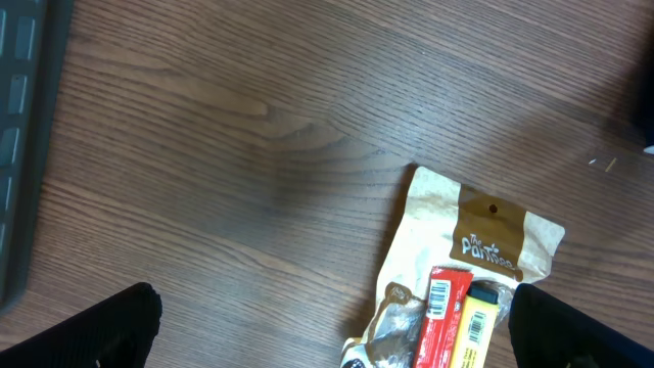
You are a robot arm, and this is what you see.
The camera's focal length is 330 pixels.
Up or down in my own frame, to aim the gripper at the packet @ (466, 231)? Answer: down
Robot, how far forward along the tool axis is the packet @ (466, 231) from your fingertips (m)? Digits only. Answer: 0.150
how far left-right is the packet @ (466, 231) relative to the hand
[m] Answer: 0.110 right
